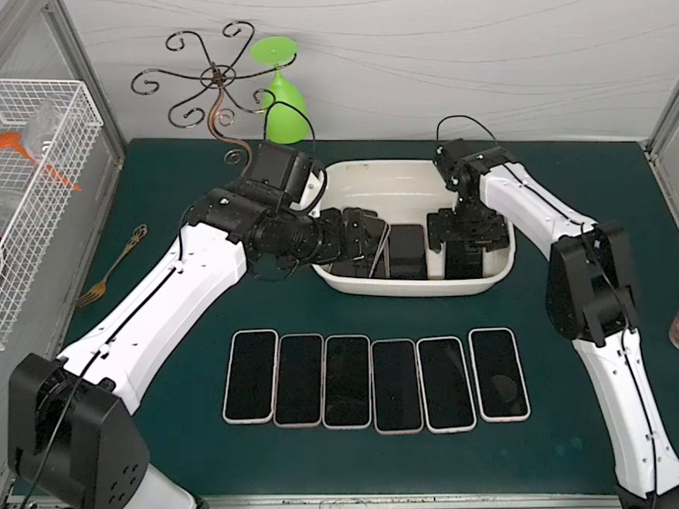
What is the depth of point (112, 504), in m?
0.452
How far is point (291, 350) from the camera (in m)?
0.919
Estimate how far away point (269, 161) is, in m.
0.639
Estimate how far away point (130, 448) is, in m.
0.452
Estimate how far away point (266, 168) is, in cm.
63.8
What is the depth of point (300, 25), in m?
1.031
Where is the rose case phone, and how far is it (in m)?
(300, 360), 0.920 m
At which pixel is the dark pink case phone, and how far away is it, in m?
(496, 355), 0.934 m
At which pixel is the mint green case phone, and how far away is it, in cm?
(346, 383), 89.0 cm
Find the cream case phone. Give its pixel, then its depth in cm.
(443, 370), 90.4 cm
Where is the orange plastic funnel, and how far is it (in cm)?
(8, 140), 78.8 cm
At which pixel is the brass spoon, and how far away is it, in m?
(89, 296), 1.001 m
